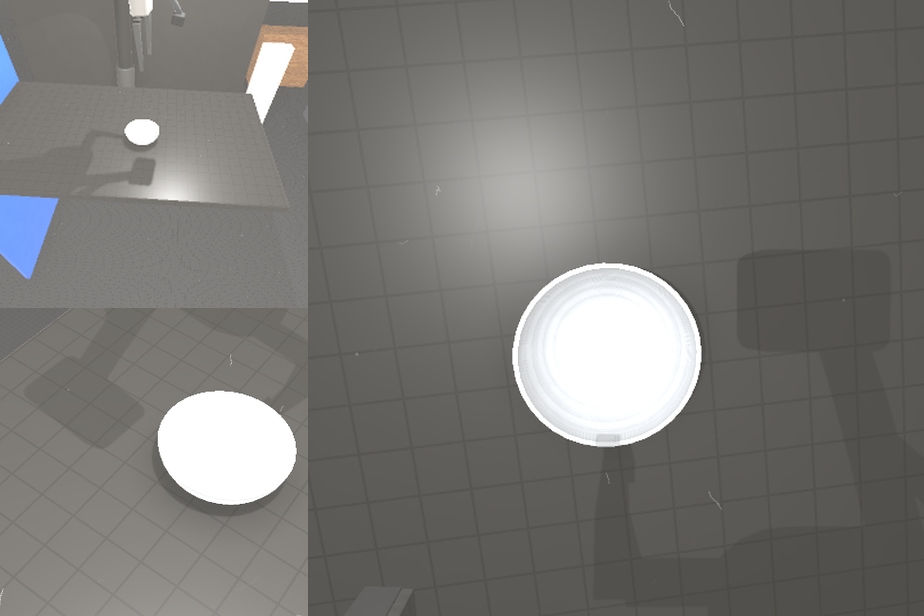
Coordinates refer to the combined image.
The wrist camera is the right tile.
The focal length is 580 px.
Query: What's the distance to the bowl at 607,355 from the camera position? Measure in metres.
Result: 0.417 m or so.
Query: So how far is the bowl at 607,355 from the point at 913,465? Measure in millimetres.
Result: Close to 257 mm.
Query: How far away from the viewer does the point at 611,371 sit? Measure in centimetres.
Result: The camera is 41.9 cm from the point at 611,371.
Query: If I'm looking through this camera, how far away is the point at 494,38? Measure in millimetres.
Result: I'd say 384 mm.
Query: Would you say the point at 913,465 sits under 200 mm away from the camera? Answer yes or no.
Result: No.
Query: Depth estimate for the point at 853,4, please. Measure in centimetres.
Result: Close to 39.1 cm.
